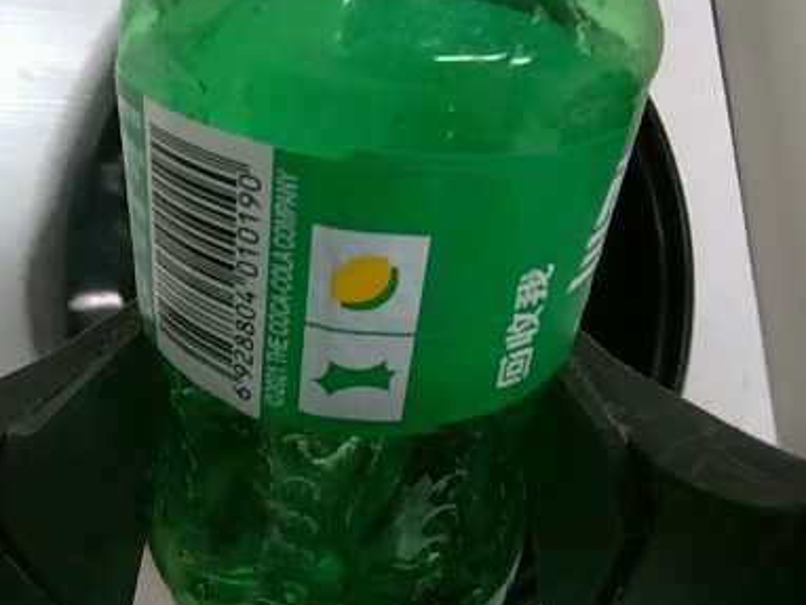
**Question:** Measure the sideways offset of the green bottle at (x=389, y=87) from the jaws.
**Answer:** 0.007 meters right

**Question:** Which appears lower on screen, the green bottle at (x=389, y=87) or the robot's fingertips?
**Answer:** the robot's fingertips

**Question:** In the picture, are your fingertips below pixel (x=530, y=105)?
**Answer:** yes

